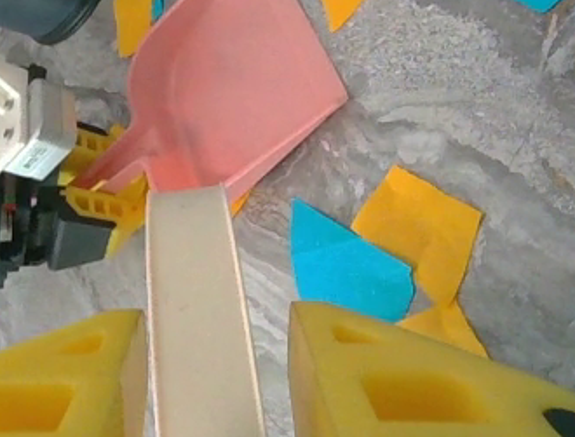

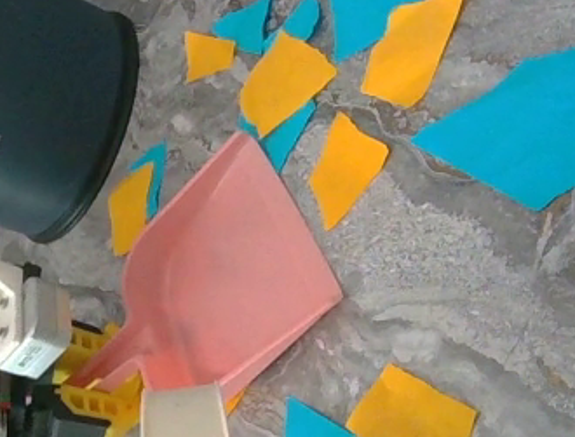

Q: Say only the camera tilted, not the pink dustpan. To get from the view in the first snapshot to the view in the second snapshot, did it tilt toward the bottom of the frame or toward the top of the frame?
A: Toward the top of the frame
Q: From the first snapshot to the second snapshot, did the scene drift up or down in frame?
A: Down
